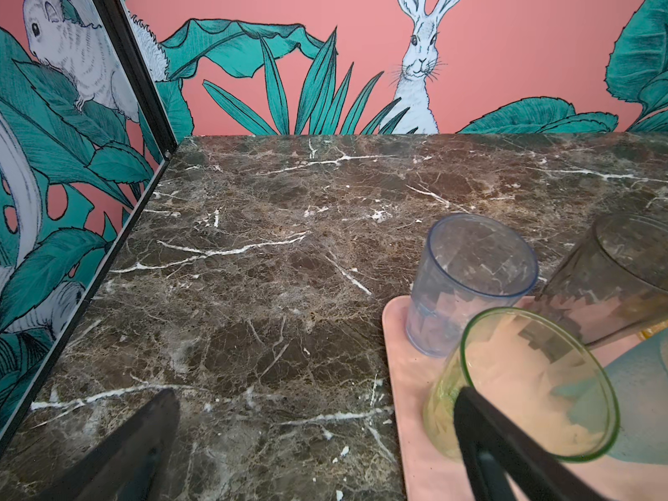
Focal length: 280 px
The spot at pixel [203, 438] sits 271 mm from the camera.
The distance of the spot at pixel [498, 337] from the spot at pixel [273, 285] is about 257 mm.
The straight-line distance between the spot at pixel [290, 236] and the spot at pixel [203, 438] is 256 mm.
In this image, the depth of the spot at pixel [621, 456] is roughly 272 mm.
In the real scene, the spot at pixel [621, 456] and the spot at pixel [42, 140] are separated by 700 mm, point to point.
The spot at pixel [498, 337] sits 226 mm from the camera.
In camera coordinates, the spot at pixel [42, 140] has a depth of 335 mm.
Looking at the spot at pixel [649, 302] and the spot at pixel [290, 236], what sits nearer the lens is the spot at pixel [649, 302].
